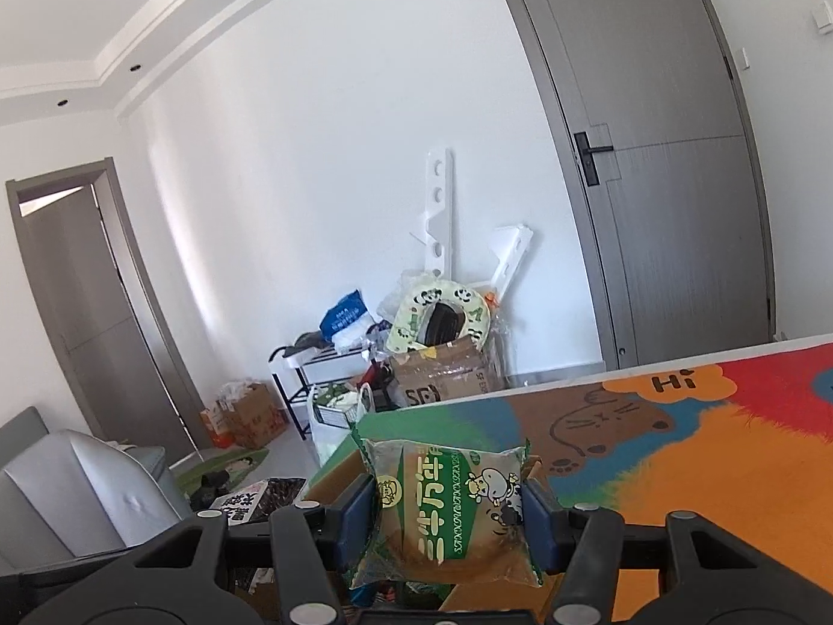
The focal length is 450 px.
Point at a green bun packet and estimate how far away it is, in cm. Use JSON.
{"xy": [451, 515], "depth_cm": 12.2}
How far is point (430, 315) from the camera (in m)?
1.743
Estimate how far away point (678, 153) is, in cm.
148.0
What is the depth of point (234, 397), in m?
2.376
